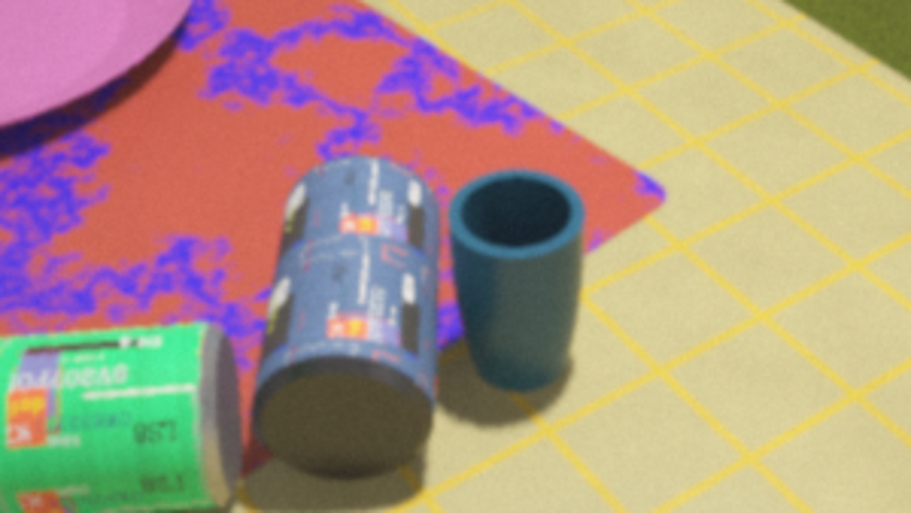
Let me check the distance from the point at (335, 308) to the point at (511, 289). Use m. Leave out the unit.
0.064
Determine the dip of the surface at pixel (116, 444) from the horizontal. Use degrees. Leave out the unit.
56
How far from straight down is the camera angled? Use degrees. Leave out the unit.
48
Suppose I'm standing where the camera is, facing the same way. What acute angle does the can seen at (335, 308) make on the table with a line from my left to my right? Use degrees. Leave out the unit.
89
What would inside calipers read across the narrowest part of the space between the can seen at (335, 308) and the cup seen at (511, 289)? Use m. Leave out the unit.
0.007
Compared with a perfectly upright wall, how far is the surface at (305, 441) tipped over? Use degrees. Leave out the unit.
0
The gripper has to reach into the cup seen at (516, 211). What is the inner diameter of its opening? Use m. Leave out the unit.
0.042
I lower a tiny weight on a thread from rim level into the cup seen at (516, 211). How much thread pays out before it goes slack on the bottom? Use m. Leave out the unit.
0.074
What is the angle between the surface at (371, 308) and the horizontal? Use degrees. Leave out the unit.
21
